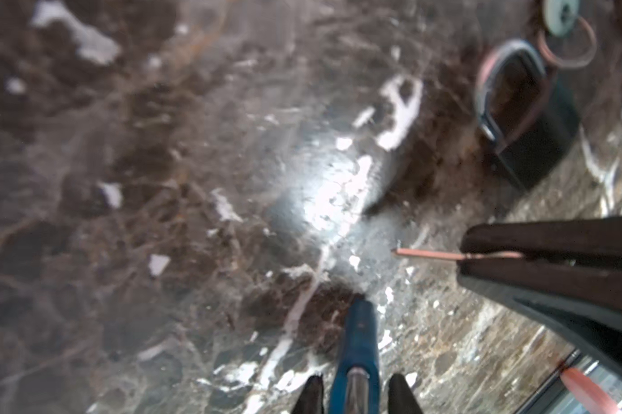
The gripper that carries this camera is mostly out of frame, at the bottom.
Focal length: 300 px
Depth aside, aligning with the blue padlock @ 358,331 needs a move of 3 millimetres right and 15 millimetres up.
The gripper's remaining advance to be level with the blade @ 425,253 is 32 millimetres.
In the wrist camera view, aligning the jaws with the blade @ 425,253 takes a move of 28 millimetres right and 27 millimetres up.
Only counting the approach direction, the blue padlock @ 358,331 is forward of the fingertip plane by 9 millimetres.
